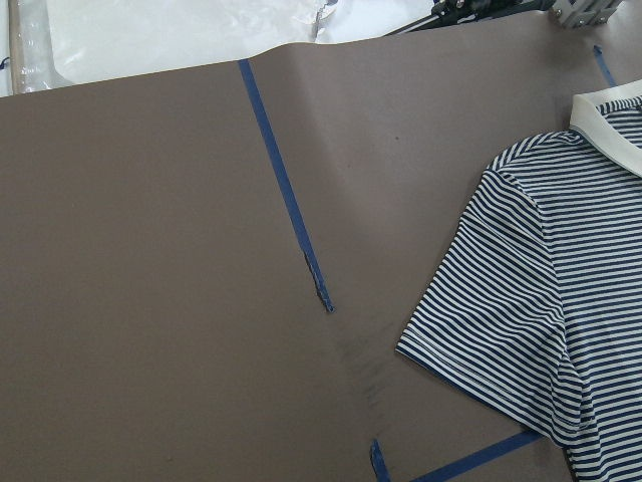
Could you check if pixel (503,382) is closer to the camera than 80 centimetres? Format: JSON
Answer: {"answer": true}
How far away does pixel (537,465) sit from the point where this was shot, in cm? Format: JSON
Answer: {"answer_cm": 38.0}
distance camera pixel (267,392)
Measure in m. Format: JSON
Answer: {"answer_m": 0.360}
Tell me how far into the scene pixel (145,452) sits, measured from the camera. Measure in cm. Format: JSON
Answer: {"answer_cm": 33.3}
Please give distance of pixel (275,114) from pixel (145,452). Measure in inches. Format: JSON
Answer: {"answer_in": 11.8}
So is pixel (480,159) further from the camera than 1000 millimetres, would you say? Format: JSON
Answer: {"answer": false}
